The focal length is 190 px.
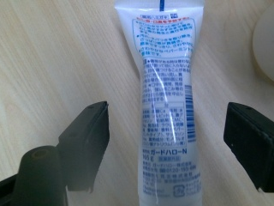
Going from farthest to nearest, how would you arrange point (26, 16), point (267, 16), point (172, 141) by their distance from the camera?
point (26, 16) > point (267, 16) > point (172, 141)

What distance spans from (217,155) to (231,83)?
0.055m

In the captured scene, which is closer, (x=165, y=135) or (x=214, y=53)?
(x=165, y=135)

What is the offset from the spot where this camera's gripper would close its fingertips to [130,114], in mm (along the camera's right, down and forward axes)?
(-22, 2, 29)

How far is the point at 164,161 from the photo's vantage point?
0.098 meters

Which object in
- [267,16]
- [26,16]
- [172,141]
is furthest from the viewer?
[26,16]

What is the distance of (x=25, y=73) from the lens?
14.7cm

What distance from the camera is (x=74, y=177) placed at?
0.226 feet

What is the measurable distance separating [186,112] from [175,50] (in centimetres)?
3.8

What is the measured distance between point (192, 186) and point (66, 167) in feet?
0.217

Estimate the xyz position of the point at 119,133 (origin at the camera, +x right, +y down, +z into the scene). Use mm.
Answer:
(-13, 23, 140)

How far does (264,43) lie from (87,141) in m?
0.126

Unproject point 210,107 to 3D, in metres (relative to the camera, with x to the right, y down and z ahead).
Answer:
(0.055, 0.004, 0.137)

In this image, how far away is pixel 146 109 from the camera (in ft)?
0.341

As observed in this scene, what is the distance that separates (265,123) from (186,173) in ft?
0.152

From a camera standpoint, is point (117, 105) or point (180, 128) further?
point (117, 105)

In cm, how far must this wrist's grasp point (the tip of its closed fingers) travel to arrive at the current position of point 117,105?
4.3

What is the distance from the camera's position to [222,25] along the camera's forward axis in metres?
0.140

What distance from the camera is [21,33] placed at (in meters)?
0.149

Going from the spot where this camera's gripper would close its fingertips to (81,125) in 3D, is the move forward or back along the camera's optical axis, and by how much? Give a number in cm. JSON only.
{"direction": "back", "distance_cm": 3.5}

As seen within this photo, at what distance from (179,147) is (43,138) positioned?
10.2 centimetres

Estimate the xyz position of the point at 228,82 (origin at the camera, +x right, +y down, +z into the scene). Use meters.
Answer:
(0.070, -0.015, 0.137)

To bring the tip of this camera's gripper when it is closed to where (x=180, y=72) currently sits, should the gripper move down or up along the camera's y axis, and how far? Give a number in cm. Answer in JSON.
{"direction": "up", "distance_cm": 2.4}

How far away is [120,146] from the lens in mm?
139

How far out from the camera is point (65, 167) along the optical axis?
68 mm

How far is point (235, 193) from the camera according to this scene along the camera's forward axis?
0.434 feet
